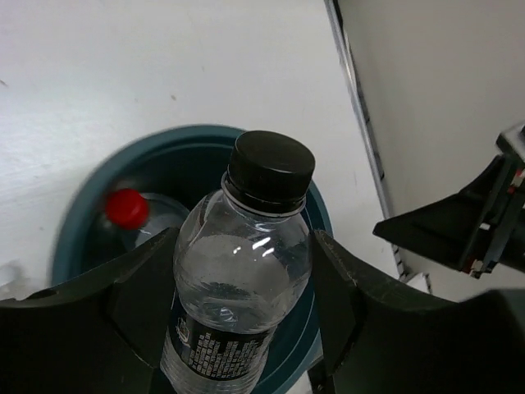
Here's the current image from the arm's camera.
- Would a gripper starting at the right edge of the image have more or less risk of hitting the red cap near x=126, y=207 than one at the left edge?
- Less.
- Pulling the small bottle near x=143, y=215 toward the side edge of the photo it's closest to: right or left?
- Left.
